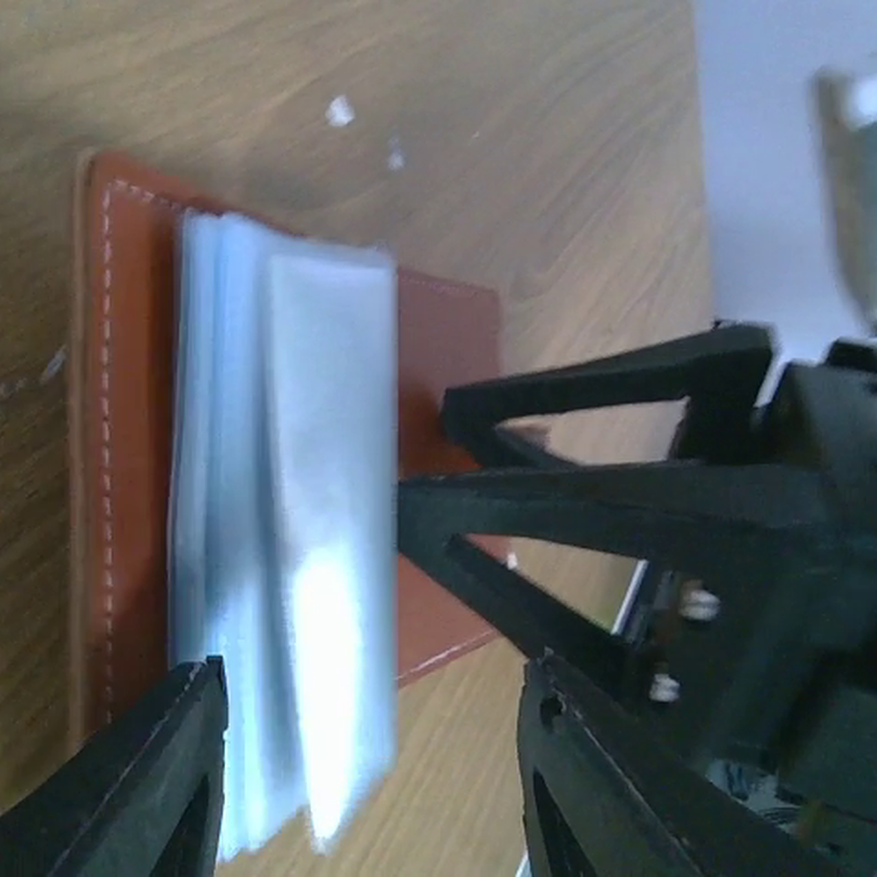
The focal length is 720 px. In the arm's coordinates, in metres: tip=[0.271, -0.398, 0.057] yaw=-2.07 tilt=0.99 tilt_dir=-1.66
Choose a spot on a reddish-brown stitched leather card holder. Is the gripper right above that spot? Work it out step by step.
Reddish-brown stitched leather card holder: pixel (126, 209)
Spot straight below the gripper: (235, 660)
Error right in the image ≈ -0.006 m
Error up in the image ≈ 0.069 m
Image right, in the arm's axes = (cos(yaw), sin(yaw)) = (cos(-2.07), sin(-2.07)) = (-0.479, -0.878)
Image up, in the arm's axes = (-sin(yaw), cos(yaw)) = (0.878, -0.479)
Move = error right * image right + error up * image up = -0.006 * (-0.479, -0.878) + 0.069 * (0.878, -0.479) = (0.063, -0.028) m
Target = tip + move = (0.271, -0.398) + (0.063, -0.028) = (0.334, -0.426) m
Distance to move = sqrt(0.063^2 + (-0.028)^2) = 0.069 m
Lined up (within 0.02 m)? 0.069 >= 0.02, so no
